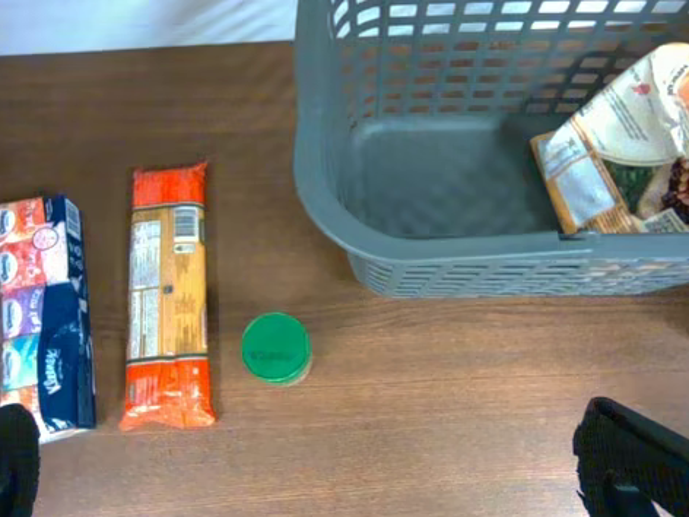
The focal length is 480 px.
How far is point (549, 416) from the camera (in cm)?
50.8
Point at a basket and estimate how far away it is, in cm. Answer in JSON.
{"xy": [441, 79], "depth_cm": 52.4}
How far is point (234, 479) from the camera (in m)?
0.490
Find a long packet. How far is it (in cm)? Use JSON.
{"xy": [168, 400], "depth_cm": 48.8}
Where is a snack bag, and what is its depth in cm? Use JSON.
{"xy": [651, 168], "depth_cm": 44.6}
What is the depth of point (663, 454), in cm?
7.6
